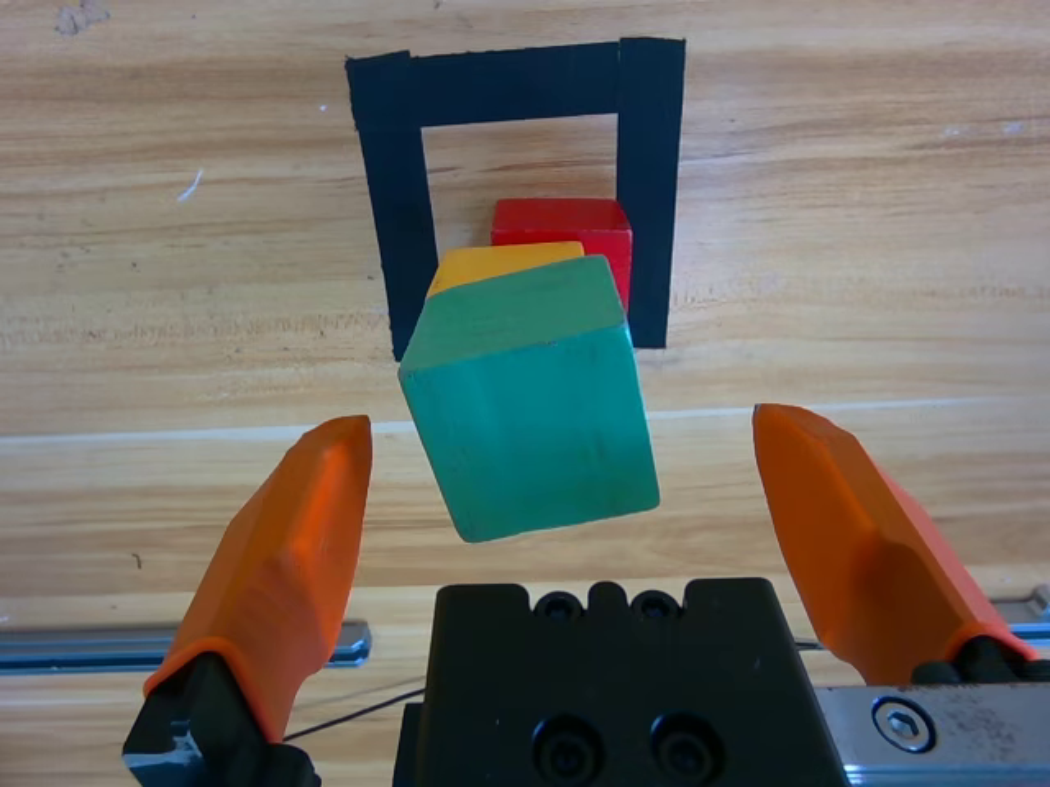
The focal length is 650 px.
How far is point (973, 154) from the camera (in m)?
0.206
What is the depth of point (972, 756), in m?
0.064
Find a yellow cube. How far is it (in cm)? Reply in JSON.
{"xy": [493, 263], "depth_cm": 15.5}
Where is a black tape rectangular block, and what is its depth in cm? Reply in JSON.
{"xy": [493, 81], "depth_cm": 19.6}
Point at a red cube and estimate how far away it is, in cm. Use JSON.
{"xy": [566, 220], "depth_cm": 18.8}
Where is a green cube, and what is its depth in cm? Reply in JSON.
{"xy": [535, 402], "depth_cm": 11.4}
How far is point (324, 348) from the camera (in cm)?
24.3
